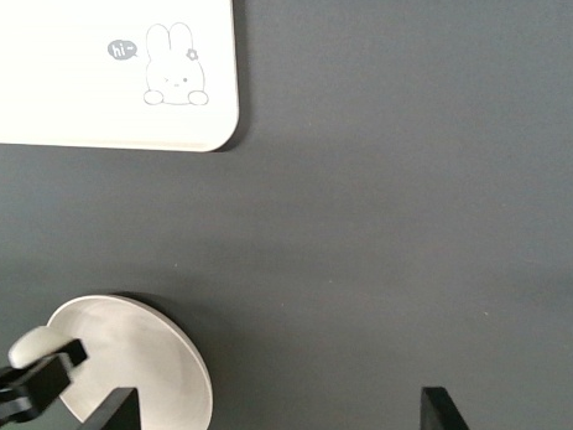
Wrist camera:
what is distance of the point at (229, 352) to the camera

approximately 18.8 inches

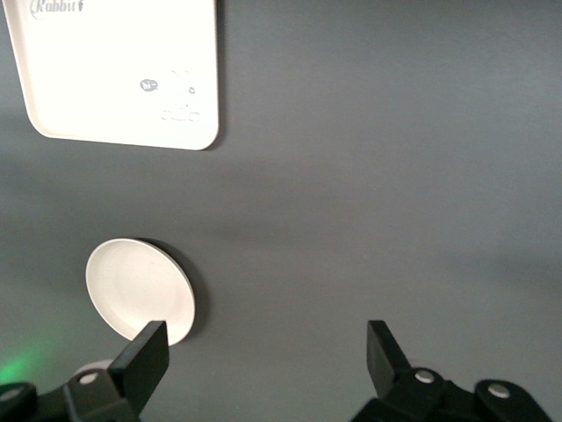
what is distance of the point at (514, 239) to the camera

approximately 15.9 inches

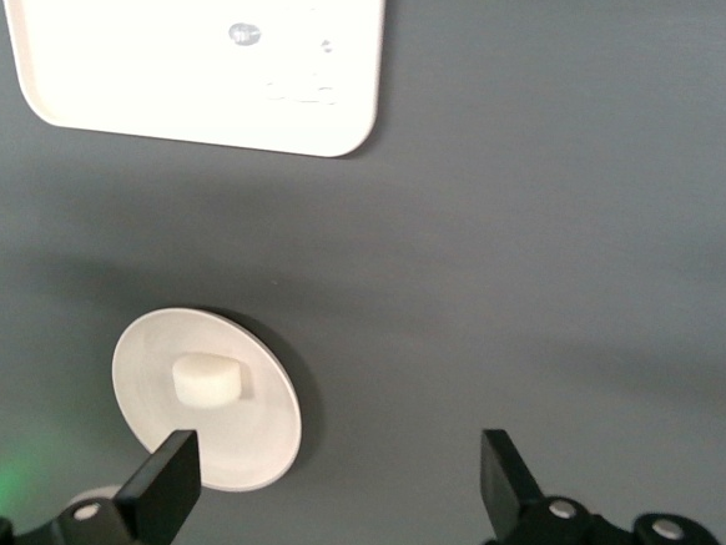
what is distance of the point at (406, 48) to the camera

approximately 13.0 inches

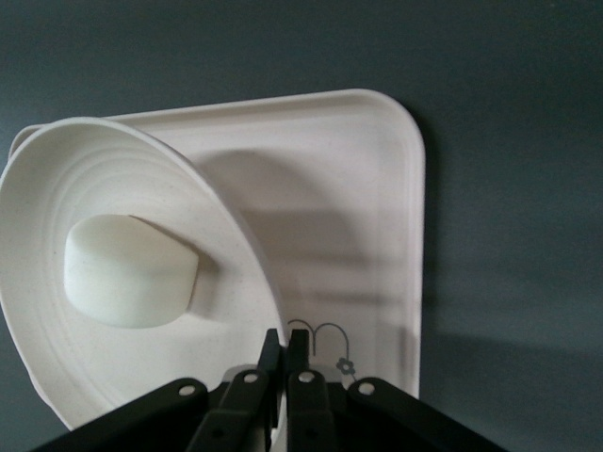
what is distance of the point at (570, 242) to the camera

approximately 6.3 inches

